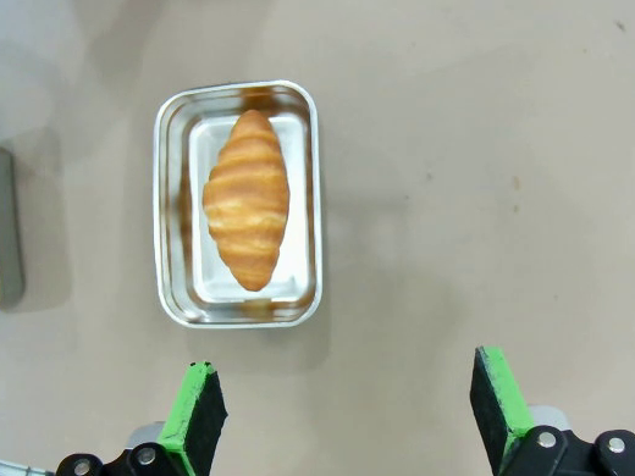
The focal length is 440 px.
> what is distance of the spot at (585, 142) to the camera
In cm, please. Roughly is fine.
Roughly 36cm
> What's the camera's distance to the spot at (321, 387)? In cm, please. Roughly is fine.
Roughly 37cm
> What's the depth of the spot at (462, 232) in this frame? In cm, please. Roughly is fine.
Roughly 36cm
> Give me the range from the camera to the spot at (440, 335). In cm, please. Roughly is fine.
Roughly 37cm
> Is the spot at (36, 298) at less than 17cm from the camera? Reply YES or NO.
NO
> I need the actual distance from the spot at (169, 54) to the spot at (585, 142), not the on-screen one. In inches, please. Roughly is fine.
Roughly 16in
